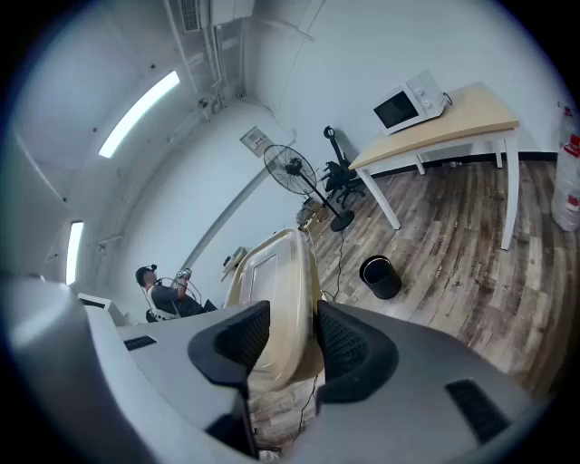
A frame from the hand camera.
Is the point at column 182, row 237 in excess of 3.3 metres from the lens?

no

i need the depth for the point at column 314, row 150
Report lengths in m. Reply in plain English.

About 2.64 metres.

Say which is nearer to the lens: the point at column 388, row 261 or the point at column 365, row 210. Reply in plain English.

That would be the point at column 388, row 261.

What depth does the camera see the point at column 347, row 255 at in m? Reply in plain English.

1.50 metres.

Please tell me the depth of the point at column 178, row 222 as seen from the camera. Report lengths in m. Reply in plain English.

That's 2.33 metres.

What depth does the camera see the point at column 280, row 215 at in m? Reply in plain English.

Its depth is about 2.95 metres.

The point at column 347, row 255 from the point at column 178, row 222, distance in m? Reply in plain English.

Looks like 3.09 metres.

